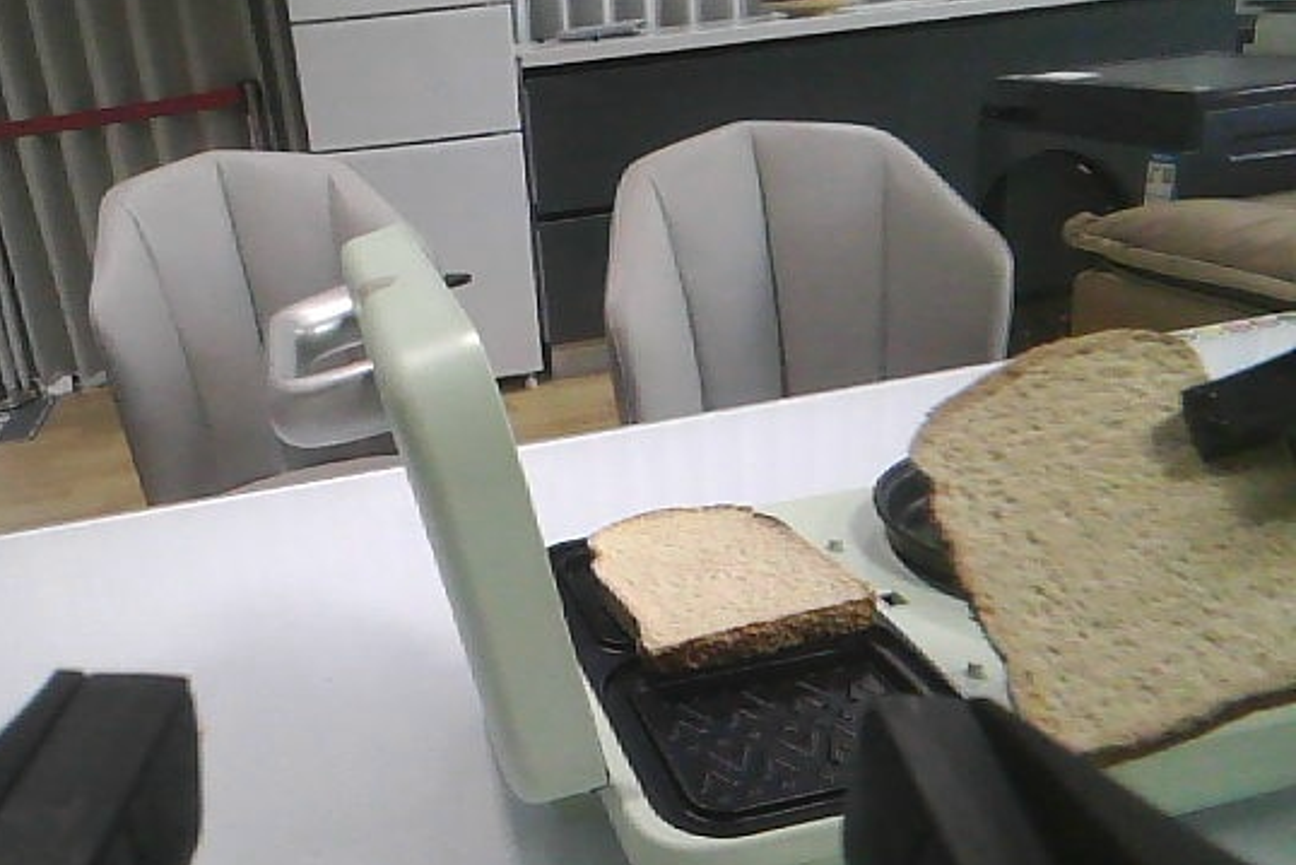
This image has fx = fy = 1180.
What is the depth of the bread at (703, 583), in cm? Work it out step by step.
True span ≈ 10.4 cm
Edge pixels: (611, 604), (827, 556)
Apparent span = sqrt((827 - 611)^2 + (604 - 556)^2) = 221 px
Distance from the camera = focal length * true span / apparent span = 1180 * 10.4 / 221 = 55.5 cm
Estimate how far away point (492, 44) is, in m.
3.10
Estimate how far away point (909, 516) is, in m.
0.58
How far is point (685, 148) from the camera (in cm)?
142.3
